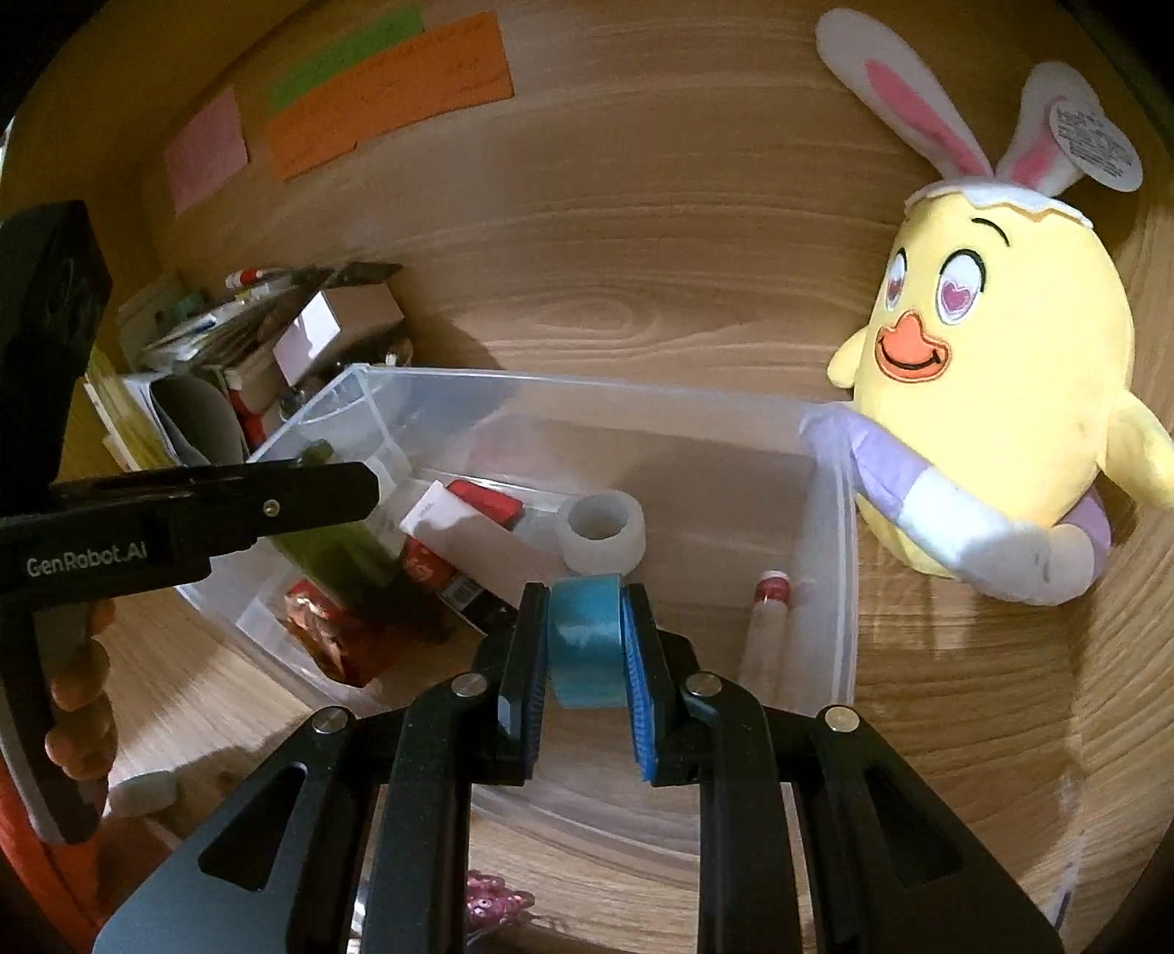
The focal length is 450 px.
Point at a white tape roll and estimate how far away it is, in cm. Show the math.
Location: (601, 528)
Edges: (555, 532), (645, 532)
Size in pixels = 645 − 555 = 90 px
Real size ≈ 3.8 cm
Distance from the camera = focal length × real size ÷ size in pixels = 450 × 3.8 ÷ 90 = 19.0 cm
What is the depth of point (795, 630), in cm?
15.1
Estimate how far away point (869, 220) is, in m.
0.181
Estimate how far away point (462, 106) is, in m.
0.192
